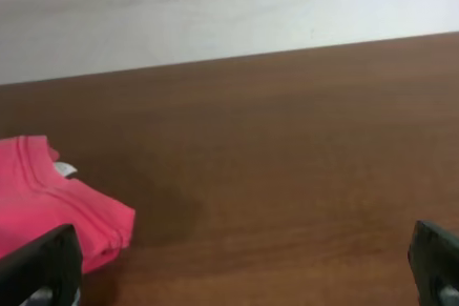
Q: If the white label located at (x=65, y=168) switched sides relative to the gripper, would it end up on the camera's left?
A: no
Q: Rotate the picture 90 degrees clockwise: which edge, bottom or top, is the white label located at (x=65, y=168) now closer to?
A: top
